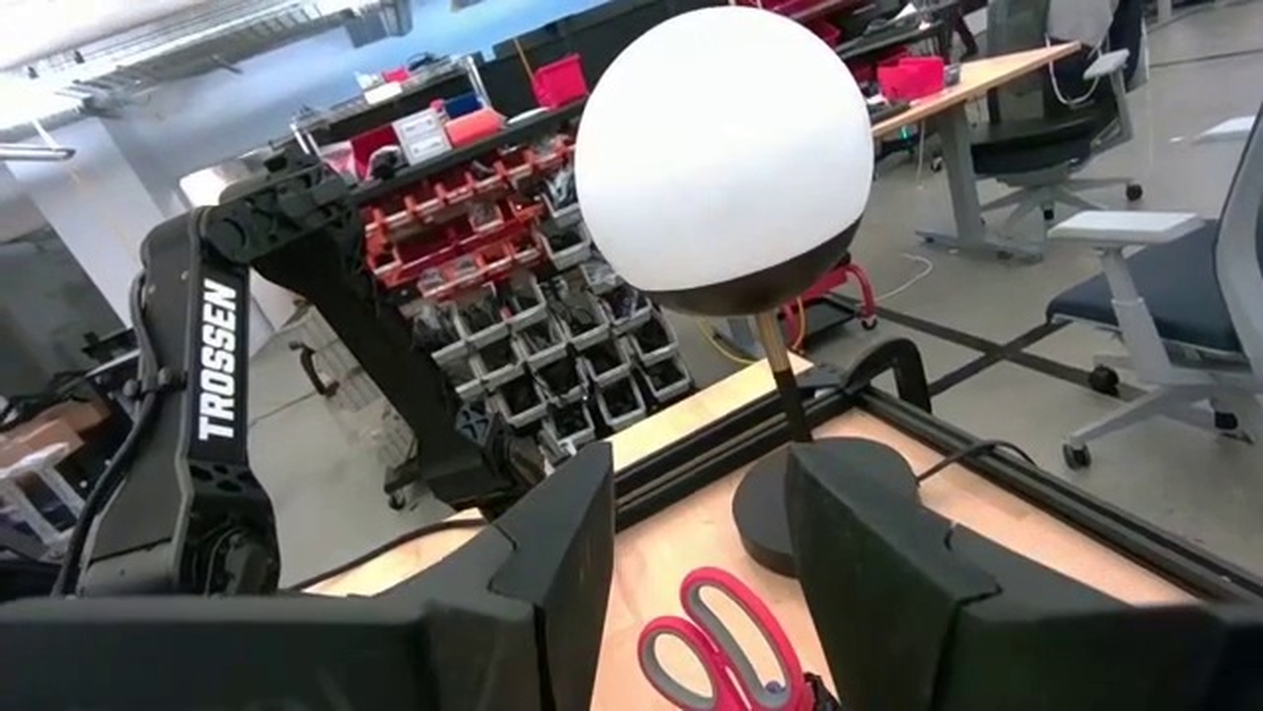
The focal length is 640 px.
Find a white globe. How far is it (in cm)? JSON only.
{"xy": [725, 131], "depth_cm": 36.3}
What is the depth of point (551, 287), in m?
2.236
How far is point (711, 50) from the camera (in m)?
0.371
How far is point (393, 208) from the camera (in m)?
2.035
